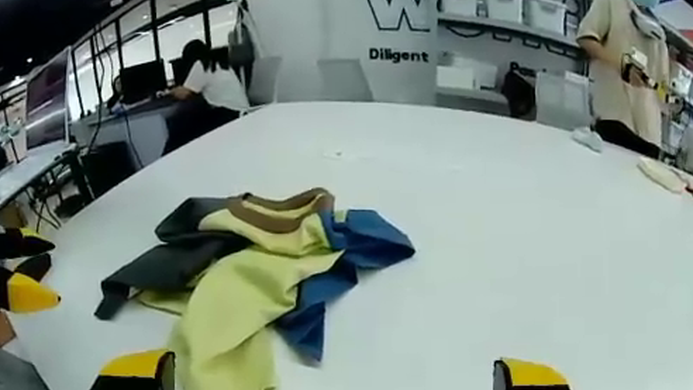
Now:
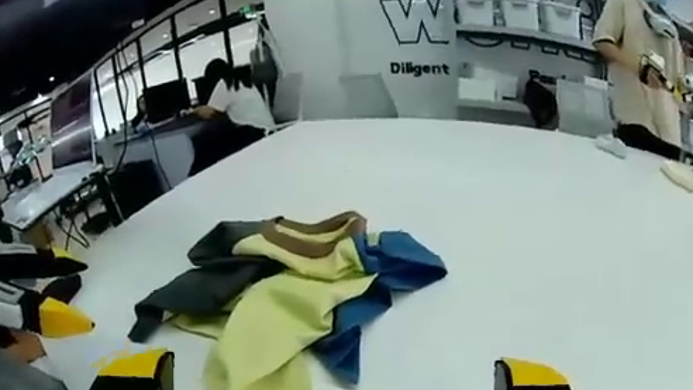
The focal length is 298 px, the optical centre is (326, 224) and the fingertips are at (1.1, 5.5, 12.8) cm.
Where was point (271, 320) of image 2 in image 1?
[235, 295]
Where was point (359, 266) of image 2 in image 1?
[325, 243]
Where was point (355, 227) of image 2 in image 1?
[322, 204]
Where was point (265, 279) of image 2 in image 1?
[231, 255]
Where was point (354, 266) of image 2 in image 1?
[320, 243]
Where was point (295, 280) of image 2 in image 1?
[260, 256]
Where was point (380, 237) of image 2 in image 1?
[347, 214]
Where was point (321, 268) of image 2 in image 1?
[287, 244]
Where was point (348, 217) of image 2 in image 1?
[316, 193]
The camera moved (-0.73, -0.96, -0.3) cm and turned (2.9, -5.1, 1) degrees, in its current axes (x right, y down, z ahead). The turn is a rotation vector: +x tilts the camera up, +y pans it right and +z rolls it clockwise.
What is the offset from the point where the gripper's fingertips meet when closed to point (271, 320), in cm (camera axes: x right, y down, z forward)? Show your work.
In image 1: (235, 295)
Lens distortion: small
With the camera's turn undone = (235, 295) rotated by (-2.9, 5.1, -1) degrees = (264, 311)
Shift in y = 311 - 320 = -9 px, too small to triangulate
Depth ~ 24.8 cm
Right of the camera ~ -4.9 cm
Down from the camera ~ 8.4 cm
Offset = (right, down, depth) - fingertips = (-4.9, 8.4, 24.8) - (1.1, 5.5, 12.8) = (-6.0, 2.9, 12.0) cm
Between the fingers? no
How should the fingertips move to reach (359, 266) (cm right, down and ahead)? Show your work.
In image 1: (325, 243)
Lens distortion: small
With the camera's turn undone = (325, 243) rotated by (-2.9, 5.1, -1) degrees = (352, 258)
Shift in y = 258 - 266 = -8 px, too small to triangulate
Depth ~ 28.6 cm
Right of the camera = (x - centre x) * depth / focal length = (359 - 326) * 28.6 / 298 = 3.2 cm
Down from the camera = (y - centre y) * depth / focal length = (266 - 224) * 28.6 / 298 = 4.0 cm
Offset = (right, down, depth) - fingertips = (3.2, 4.0, 28.6) - (1.1, 5.5, 12.8) = (2.1, -1.5, 15.8) cm
Between the fingers? no
